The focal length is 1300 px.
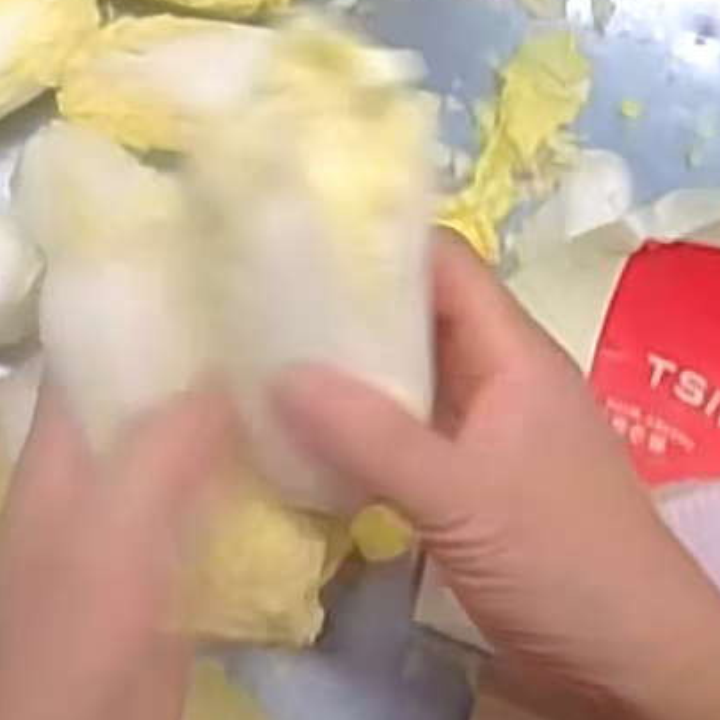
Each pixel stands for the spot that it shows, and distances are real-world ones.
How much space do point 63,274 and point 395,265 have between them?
0.087 m

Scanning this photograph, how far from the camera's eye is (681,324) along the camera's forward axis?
1.632 ft

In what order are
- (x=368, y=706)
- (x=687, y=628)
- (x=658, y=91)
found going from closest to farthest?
(x=687, y=628) < (x=368, y=706) < (x=658, y=91)

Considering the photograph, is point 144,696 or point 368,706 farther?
point 368,706

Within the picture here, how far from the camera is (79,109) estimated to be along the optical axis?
51.1 cm

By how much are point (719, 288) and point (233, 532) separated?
23.4cm

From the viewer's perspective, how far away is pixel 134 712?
0.325m

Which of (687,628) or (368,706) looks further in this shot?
(368,706)

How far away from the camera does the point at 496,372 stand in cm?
32.9

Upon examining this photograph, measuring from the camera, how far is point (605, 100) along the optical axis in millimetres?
547

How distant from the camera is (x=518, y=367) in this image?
331 millimetres

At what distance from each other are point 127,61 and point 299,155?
0.237 m

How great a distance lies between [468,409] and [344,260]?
54 mm

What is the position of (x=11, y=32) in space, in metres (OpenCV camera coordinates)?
(-0.139, -0.130, 0.501)

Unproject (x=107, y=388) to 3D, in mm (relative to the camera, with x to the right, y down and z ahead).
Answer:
(-63, 7, 324)

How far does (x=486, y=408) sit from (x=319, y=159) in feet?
0.263

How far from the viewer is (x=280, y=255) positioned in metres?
0.291

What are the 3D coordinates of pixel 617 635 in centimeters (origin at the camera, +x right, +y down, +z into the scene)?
(6.1, 6.5, 31.8)

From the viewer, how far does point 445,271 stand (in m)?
0.333

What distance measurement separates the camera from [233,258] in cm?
29.6

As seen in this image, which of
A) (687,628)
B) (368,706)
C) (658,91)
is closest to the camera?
(687,628)
